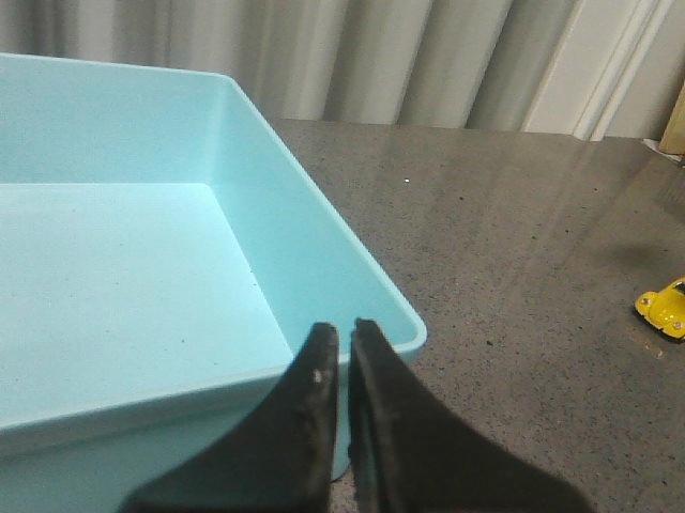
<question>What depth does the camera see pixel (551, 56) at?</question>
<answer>31.0in</answer>
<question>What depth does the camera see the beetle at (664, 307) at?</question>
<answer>18.2in</answer>
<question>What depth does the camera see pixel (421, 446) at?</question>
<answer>2.6in</answer>
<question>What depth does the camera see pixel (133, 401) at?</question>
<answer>6.4in</answer>
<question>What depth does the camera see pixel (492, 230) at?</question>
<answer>21.9in</answer>
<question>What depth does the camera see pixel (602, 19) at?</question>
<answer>30.6in</answer>
